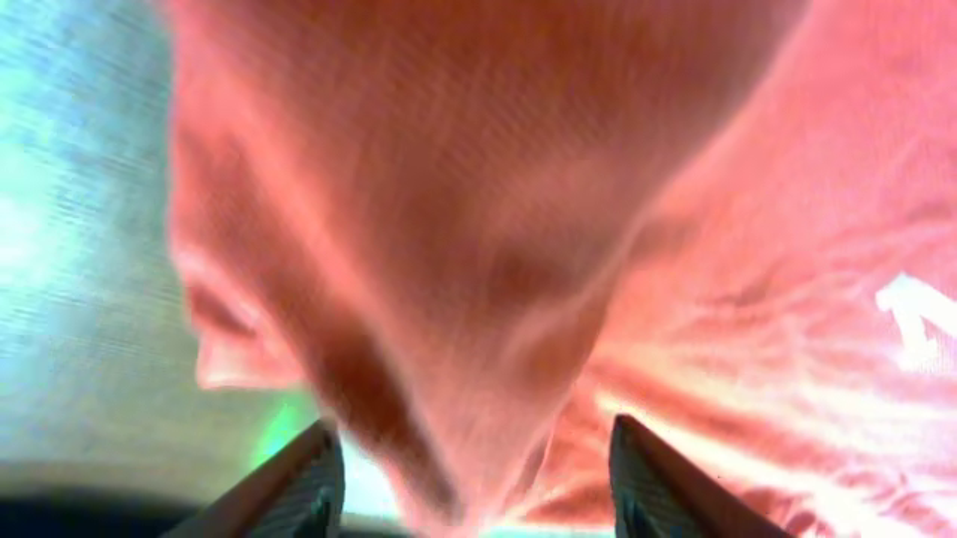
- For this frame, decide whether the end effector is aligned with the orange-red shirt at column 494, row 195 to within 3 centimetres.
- No
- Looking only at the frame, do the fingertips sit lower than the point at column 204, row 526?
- No
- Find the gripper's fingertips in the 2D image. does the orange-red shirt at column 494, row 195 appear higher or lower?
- Higher
